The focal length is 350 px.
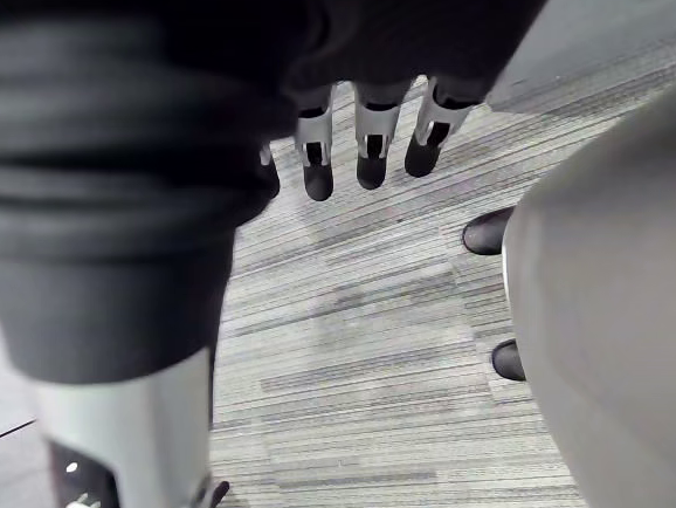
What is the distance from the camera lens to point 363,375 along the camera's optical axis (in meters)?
0.701

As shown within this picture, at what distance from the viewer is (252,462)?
80.3cm

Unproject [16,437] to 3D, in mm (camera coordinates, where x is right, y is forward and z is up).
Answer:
(-783, 819, -447)

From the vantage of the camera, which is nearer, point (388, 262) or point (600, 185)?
point (600, 185)

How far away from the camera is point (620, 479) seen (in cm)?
15.7

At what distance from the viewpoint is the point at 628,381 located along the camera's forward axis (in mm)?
139

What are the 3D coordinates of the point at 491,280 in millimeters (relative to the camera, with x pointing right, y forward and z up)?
(263, 615, -45)

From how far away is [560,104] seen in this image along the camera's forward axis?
567 mm

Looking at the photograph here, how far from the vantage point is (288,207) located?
73.0 centimetres

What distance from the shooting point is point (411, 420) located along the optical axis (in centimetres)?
67.4

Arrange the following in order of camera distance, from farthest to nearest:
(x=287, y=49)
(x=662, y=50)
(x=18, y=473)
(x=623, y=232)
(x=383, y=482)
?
1. (x=18, y=473)
2. (x=383, y=482)
3. (x=662, y=50)
4. (x=623, y=232)
5. (x=287, y=49)

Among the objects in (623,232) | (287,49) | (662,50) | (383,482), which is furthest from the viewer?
(383,482)

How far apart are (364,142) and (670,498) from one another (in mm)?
187

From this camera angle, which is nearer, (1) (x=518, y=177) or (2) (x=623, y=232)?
(2) (x=623, y=232)

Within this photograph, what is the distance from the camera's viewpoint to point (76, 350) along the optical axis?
4.9 cm

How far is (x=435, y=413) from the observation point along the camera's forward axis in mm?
658

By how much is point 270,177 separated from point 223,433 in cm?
91.8

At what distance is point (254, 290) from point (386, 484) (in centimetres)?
47.3

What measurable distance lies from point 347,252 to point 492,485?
491mm

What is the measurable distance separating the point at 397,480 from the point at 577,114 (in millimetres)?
718

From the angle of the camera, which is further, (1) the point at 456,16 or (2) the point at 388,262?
(2) the point at 388,262

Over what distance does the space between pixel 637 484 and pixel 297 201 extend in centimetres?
64.3

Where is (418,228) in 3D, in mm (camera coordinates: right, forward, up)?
(145, 649, 46)
